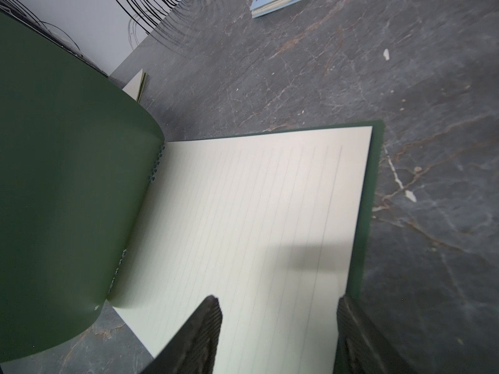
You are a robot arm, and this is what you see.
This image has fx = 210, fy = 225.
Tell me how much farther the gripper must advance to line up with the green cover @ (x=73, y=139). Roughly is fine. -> Roughly 0.10 metres.
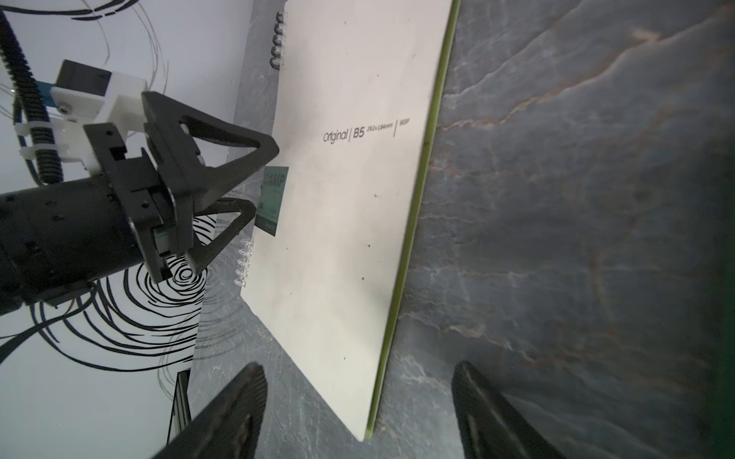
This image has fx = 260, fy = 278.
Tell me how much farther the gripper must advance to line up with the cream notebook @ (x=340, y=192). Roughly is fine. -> Roughly 0.09 metres.
